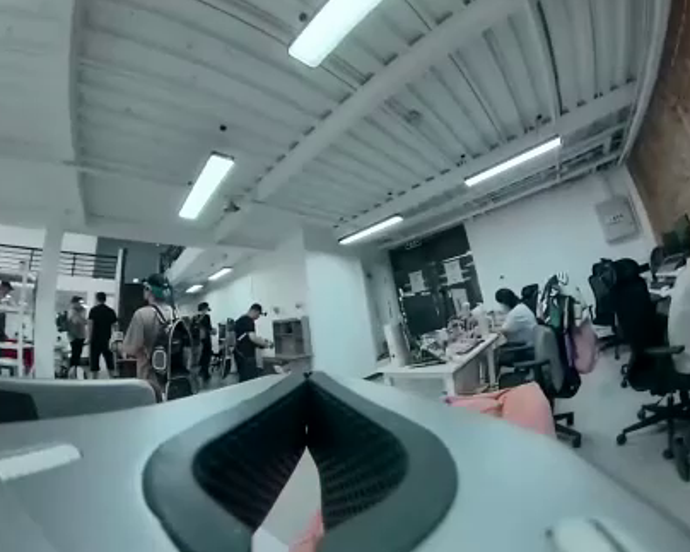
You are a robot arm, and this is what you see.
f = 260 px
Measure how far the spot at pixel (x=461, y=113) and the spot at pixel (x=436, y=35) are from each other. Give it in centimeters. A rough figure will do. 110 cm
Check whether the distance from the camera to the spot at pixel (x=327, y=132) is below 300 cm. yes
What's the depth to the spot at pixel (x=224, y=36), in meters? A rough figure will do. 1.11 m
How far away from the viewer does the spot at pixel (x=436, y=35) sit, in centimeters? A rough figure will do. 128 cm
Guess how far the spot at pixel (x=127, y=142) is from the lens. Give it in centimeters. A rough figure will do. 167 cm
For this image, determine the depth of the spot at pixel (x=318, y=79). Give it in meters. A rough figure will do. 1.64 m
